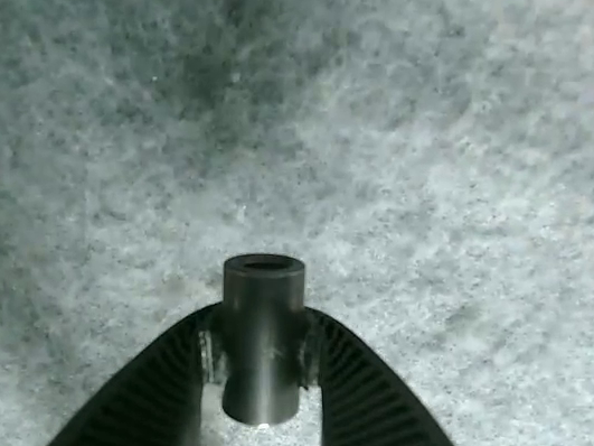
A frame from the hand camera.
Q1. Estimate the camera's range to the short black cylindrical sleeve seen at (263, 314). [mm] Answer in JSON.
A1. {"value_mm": 109}

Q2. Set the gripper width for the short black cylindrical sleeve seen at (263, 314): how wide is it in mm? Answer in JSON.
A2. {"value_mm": 19}

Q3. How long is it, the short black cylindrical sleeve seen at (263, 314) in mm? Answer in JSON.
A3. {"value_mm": 38}

